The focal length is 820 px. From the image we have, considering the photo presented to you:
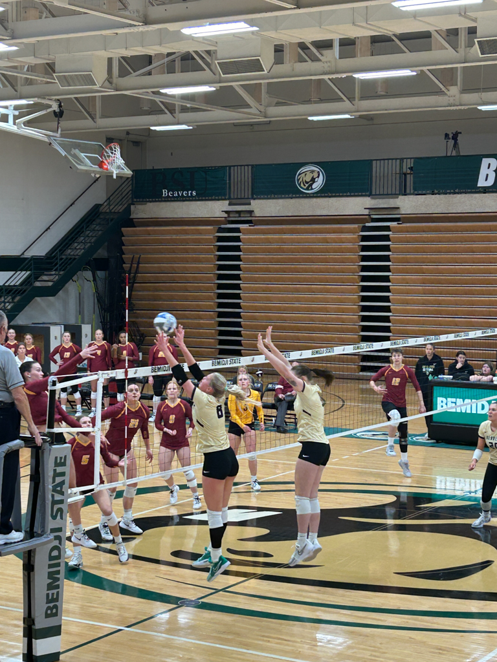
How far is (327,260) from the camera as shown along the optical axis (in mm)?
24516

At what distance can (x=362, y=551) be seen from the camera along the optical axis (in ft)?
30.1

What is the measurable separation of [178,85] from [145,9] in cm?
527

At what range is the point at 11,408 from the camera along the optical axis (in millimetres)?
5965

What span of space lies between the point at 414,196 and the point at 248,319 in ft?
21.1

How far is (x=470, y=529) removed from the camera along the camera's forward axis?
9945 millimetres

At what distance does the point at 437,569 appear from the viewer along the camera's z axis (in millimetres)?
8531

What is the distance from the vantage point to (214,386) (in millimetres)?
7312

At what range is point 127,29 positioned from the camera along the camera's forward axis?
12648 millimetres

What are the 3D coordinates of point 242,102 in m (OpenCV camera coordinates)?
(-0.18, -7.48, 26.80)

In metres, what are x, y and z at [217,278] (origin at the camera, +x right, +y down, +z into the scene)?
(-1.02, -1.72, 26.69)

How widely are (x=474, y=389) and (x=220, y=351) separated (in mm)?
12741

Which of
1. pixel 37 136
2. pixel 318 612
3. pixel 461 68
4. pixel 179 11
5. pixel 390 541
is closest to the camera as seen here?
pixel 318 612

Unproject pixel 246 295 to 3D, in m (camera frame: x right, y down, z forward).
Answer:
(-0.05, -1.11, 25.91)

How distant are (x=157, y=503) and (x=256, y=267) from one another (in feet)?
49.6

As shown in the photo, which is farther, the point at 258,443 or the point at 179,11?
the point at 258,443

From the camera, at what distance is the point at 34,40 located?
13711mm

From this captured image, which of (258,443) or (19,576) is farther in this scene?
(258,443)

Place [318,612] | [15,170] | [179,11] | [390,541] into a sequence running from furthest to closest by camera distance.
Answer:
[15,170], [179,11], [390,541], [318,612]

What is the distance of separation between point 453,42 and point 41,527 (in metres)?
20.4

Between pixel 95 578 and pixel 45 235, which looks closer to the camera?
pixel 95 578

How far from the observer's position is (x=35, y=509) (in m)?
6.33

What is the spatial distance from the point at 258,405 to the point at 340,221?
14.8 m
